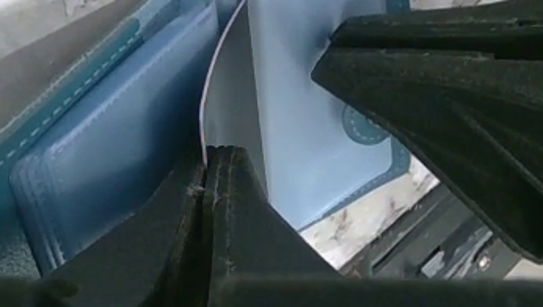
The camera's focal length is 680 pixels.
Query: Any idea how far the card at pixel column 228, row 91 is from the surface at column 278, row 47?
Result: approx. 2.1 cm
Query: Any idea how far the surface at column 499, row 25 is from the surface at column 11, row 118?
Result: approx. 11.5 cm
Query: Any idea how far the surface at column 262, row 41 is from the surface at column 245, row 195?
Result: approx. 7.1 cm
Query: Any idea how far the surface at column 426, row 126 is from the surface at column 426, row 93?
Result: approx. 1.4 cm
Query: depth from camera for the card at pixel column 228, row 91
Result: approx. 16.7 cm
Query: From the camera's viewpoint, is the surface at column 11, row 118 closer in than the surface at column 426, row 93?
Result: yep
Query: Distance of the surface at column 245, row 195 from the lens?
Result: approx. 11.2 cm
